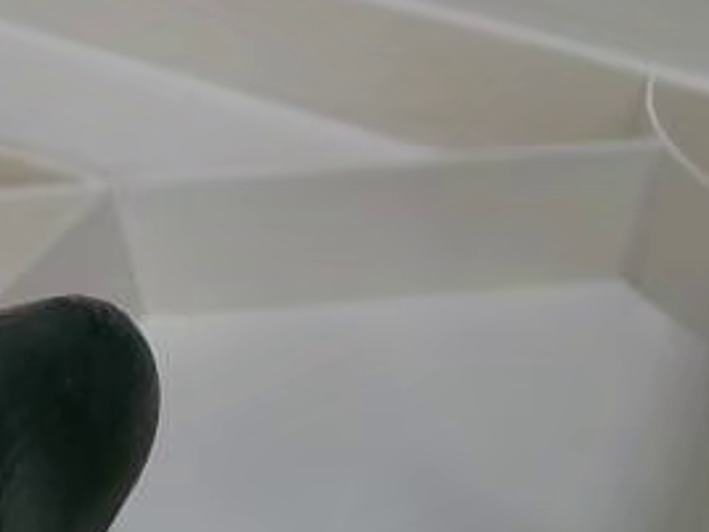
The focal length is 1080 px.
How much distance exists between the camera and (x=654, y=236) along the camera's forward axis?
0.20 meters

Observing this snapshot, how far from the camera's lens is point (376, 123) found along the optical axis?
24.2 centimetres

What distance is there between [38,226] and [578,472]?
0.10 metres

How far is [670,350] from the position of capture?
0.622 ft

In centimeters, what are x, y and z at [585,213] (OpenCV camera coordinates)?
(4.2, -0.9, 19.4)

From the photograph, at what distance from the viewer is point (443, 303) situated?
0.661 ft

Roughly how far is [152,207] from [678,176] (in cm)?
9.3

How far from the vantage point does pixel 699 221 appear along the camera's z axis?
18.9 cm

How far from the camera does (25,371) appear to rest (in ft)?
0.26

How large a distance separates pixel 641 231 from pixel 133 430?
0.12 m

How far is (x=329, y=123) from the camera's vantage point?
9.70 inches

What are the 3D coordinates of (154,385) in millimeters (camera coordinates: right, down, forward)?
(-19, 11, 101)

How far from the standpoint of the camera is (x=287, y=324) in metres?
0.20

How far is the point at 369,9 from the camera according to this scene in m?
0.23

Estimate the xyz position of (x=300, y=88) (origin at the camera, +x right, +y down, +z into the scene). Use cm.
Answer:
(-1.2, -4.0, 24.8)
